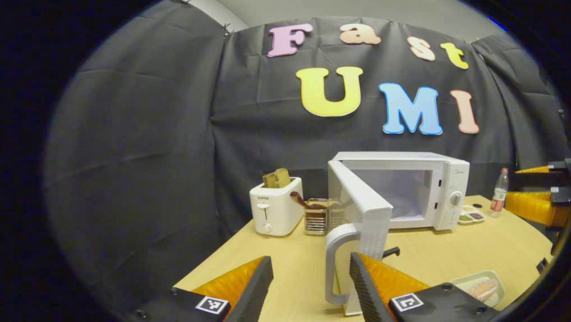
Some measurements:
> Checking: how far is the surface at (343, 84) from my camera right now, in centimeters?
roughly 83.5 centimeters
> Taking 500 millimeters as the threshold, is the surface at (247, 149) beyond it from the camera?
yes
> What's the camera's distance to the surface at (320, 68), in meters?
roughly 0.846 meters
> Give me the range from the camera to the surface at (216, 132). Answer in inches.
roughly 36.7 inches
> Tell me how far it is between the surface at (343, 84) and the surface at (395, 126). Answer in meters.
roughly 0.367 meters
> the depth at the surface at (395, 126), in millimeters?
roughly 777 millimeters
